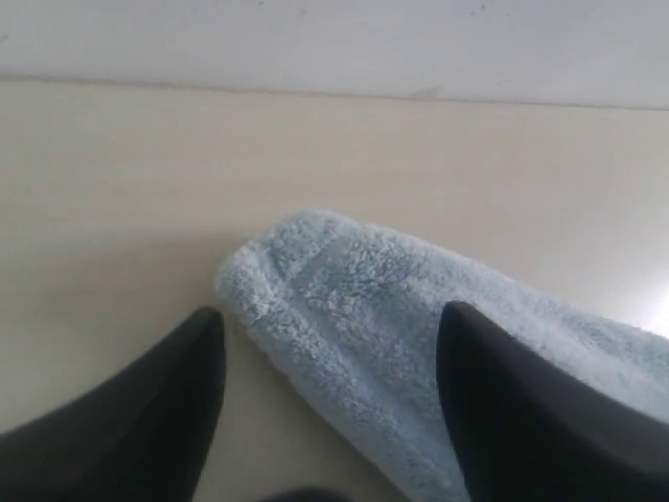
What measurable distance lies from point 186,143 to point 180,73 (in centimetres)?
3.4

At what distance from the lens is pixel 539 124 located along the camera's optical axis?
36.9 centimetres

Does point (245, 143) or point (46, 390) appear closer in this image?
point (46, 390)

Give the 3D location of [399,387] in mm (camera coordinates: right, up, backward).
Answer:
(21, -50, -162)

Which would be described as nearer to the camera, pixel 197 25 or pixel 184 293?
pixel 184 293

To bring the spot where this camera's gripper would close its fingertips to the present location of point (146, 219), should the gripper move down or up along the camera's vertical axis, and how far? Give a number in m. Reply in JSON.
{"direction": "up", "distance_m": 0.035}

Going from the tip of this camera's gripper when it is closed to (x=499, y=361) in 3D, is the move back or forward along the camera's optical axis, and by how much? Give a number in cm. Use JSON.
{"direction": "back", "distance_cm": 3.0}

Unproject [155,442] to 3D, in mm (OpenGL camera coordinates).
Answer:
(-25, -31, -74)

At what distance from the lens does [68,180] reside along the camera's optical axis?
17.9 centimetres

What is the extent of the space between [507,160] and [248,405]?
0.231 m

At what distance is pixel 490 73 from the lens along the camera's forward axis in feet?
1.058

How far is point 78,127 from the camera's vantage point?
0.632ft

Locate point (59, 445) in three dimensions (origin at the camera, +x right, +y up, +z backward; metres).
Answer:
(-0.032, -0.026, -0.061)

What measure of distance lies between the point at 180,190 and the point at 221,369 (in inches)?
4.01

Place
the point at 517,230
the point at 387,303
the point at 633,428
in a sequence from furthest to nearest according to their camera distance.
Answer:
the point at 517,230
the point at 387,303
the point at 633,428

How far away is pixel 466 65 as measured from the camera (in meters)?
0.304

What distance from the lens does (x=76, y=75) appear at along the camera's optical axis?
20.3 centimetres

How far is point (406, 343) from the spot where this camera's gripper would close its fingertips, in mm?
54

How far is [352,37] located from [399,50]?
1.34 inches

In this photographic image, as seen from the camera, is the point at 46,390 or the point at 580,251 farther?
the point at 580,251

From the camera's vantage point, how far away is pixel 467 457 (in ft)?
0.338

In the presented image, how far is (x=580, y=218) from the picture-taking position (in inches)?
12.86

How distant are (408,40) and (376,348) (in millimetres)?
166

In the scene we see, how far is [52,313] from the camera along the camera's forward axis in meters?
0.154

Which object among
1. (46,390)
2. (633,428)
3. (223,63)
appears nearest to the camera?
(633,428)

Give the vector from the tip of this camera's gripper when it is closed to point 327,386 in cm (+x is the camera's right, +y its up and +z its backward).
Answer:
(-0.3, -1.6, -3.7)

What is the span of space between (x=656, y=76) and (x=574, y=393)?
43.5cm
